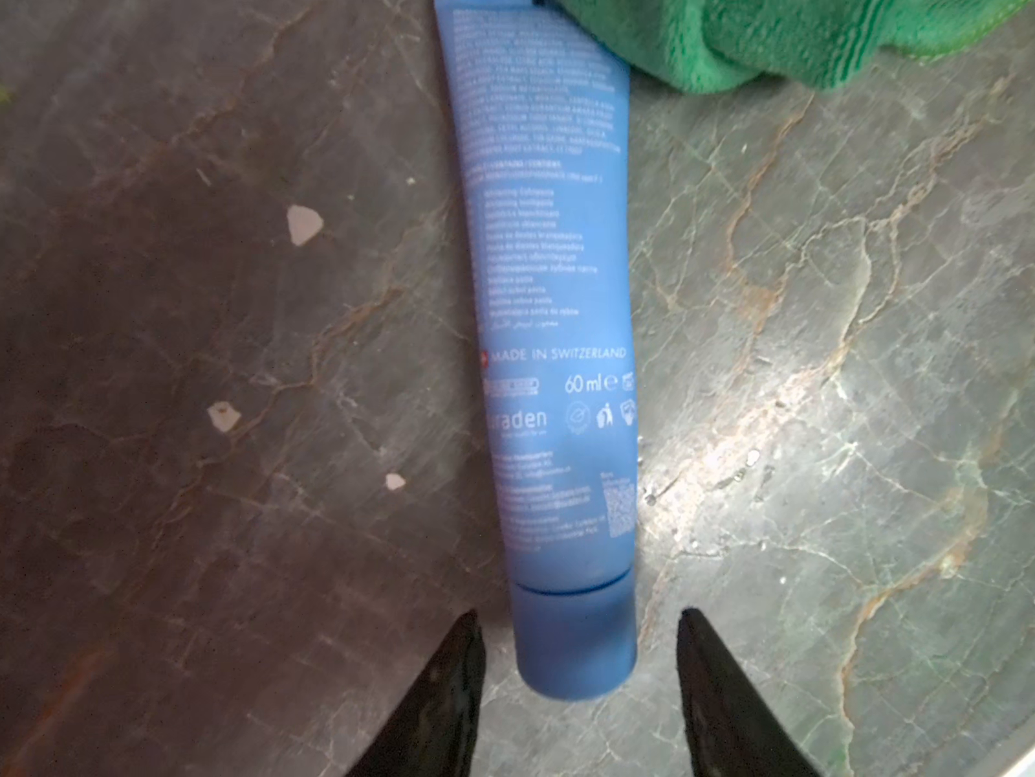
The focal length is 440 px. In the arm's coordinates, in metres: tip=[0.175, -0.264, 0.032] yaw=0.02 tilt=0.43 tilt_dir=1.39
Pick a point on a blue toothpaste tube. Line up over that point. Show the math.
Blue toothpaste tube: at (555, 337)
Going straight down, the gripper lands at: (581, 632)
Gap right in the image ≈ -0.005 m
Gap up in the image ≈ 0.060 m
Image right, in the arm's axes = (cos(yaw), sin(yaw)) = (cos(0.02), sin(0.02)) = (1.000, 0.020)
Image up, in the arm's axes = (-sin(yaw), cos(yaw)) = (-0.020, 1.000)
Move = gap right · image right + gap up · image up = -0.005 · (1.000, 0.020) + 0.060 · (-0.020, 1.000) = (-0.006, 0.060) m
New position = tip + move = (0.175, -0.264) + (-0.006, 0.060) = (0.169, -0.204) m
Distance to move = √((-0.006)² + 0.060²) = 0.060 m
Lined up to begin with (within 0.02 m)? 0.060 ≥ 0.02, so no
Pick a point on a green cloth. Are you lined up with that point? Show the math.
Green cloth: at (770, 33)
Going straight down, the gripper lands at: (581, 632)
Gap right in the image ≈ 0.038 m
Gap up in the image ≈ 0.116 m
Image right, in the arm's axes = (cos(yaw), sin(yaw)) = (cos(0.02), sin(0.02)) = (1.000, 0.020)
Image up, in the arm's axes = (-sin(yaw), cos(yaw)) = (-0.020, 1.000)
Move = gap right · image right + gap up · image up = 0.038 · (1.000, 0.020) + 0.116 · (-0.020, 1.000) = (0.036, 0.117) m
New position = tip + move = (0.175, -0.264) + (0.036, 0.117) = (0.211, -0.147) m
Distance to move = √(0.036² + 0.117²) = 0.122 m
Lined up (within 0.02 m)? 0.122 ≥ 0.02, so no
